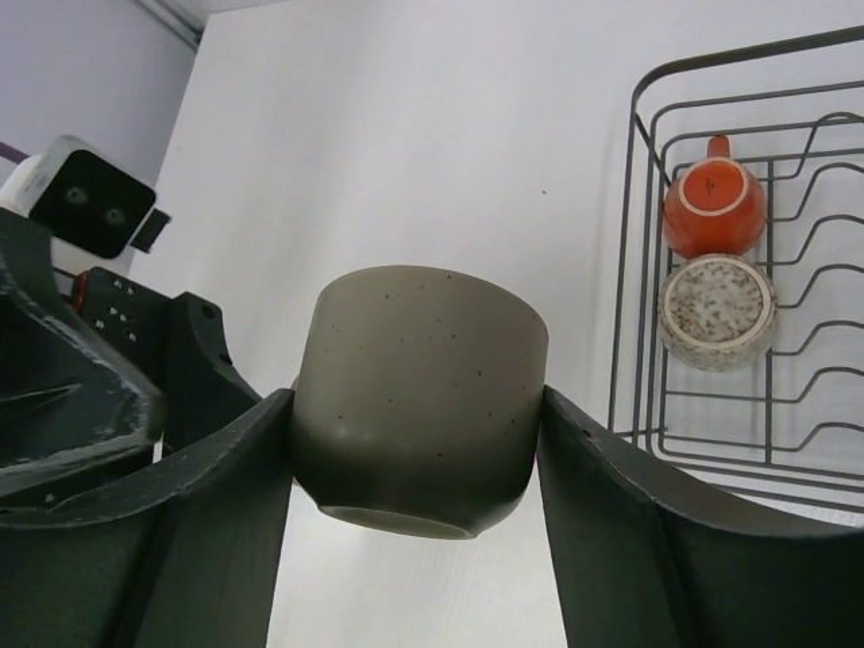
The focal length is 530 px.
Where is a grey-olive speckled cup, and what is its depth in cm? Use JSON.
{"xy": [419, 392], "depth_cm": 11.1}
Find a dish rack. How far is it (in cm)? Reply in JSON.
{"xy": [632, 243], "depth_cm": 41.0}
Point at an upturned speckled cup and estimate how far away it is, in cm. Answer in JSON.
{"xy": [716, 311], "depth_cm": 32.0}
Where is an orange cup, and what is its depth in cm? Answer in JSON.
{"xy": [713, 196], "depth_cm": 32.1}
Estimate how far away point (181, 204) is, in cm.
67.1
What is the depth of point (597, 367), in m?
0.402
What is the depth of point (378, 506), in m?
0.110
